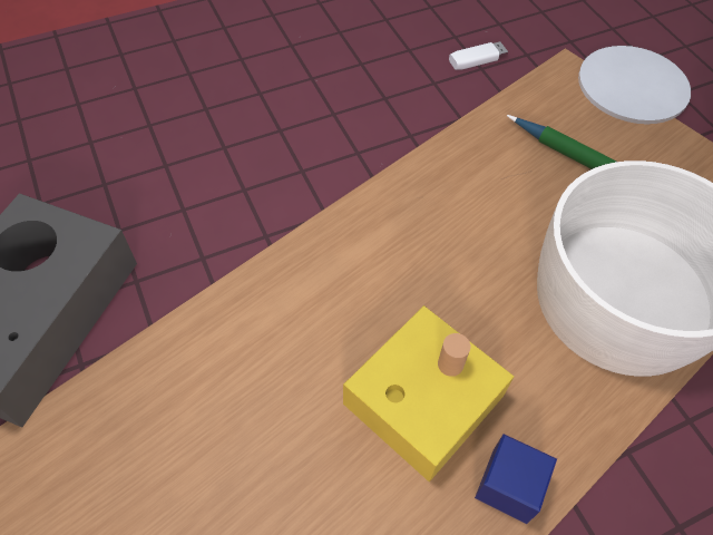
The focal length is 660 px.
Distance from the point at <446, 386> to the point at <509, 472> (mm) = 54
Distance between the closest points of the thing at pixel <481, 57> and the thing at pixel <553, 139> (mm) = 65
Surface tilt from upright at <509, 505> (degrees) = 0
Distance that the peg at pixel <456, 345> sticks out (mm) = 23
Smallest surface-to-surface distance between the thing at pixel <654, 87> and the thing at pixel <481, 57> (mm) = 60
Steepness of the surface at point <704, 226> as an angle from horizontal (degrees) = 86
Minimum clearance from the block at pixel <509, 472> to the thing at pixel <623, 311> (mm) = 73
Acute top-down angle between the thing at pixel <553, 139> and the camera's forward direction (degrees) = 54
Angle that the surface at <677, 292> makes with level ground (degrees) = 0
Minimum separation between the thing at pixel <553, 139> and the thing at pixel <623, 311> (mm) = 39
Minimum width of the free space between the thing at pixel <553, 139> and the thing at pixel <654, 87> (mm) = 51
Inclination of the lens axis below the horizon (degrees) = 57
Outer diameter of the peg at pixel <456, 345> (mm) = 14
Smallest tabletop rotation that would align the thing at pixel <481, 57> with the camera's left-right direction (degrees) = 22
